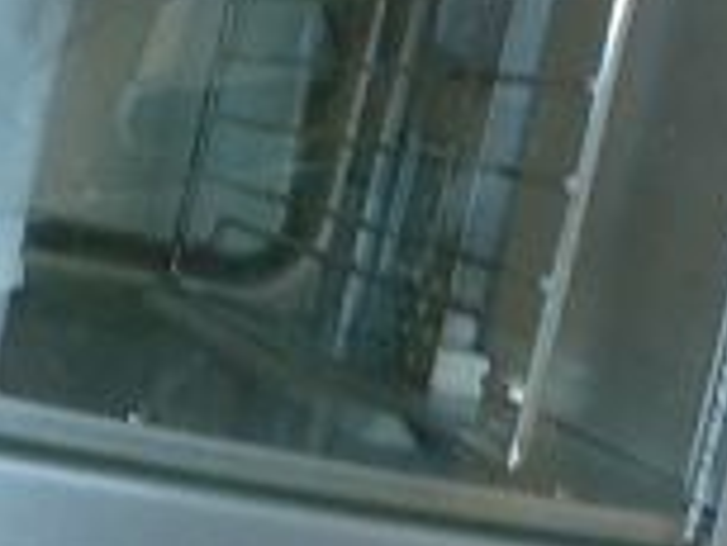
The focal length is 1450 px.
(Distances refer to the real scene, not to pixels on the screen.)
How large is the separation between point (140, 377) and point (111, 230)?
18.0 cm

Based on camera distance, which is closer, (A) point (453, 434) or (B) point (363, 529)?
(B) point (363, 529)

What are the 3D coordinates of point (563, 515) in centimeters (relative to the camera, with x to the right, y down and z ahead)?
(3.6, 4.4, 26.3)

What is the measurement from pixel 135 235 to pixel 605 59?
221 mm

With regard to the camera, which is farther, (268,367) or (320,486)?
(268,367)

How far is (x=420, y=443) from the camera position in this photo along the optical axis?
279mm

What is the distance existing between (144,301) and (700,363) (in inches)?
6.89

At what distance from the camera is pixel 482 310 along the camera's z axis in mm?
288

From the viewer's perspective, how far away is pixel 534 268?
0.882 feet

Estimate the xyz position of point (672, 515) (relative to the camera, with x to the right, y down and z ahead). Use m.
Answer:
(0.058, 0.045, 0.273)

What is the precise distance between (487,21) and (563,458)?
0.092m

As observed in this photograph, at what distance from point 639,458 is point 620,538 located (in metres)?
0.020

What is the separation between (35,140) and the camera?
0.772 feet

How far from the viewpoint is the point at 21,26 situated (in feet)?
0.764

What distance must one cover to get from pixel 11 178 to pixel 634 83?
11.1 centimetres

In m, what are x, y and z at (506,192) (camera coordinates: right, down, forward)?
(0.028, -0.016, 0.284)

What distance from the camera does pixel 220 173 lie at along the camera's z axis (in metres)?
0.447

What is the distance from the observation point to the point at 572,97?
0.874ft

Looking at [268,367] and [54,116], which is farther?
[268,367]

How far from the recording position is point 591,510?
0.265 m

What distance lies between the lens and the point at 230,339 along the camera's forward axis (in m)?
0.353
